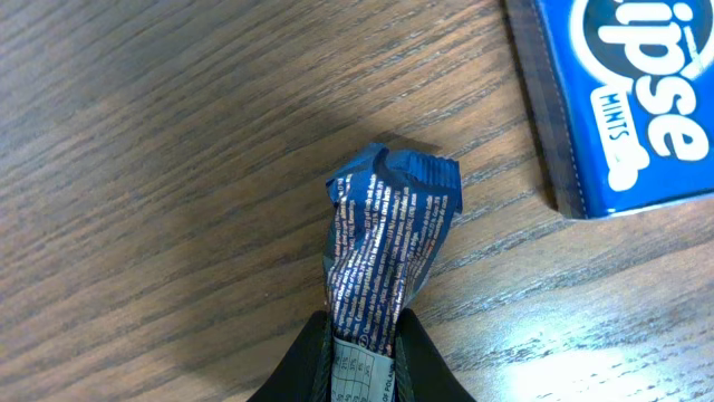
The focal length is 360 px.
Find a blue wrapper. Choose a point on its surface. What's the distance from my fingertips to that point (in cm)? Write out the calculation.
Where the fingertips would meet: pixel (356, 329), depth ≈ 9.5 cm
Blue wrapper: pixel (395, 189), depth ≈ 8.3 cm
Forward = object depth - fingertip depth = 8.3 - 9.5 = -1.2 cm
Right of the fingertips ≈ 0.9 cm
Down from the fingertips ≈ -3.7 cm
Distance = √(forward² + right² + down²) = √((-1.2)² + 0.9² + (-3.7)²) = 4.0 cm
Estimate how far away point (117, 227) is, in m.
0.119
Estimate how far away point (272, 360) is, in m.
0.112
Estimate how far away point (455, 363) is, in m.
0.105
